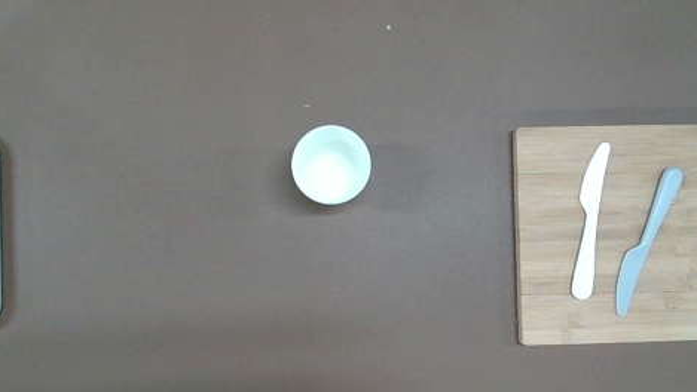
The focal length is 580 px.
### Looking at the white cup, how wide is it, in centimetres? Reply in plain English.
I'd put it at 7.7 cm.

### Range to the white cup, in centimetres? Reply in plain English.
Around 57.8 cm.

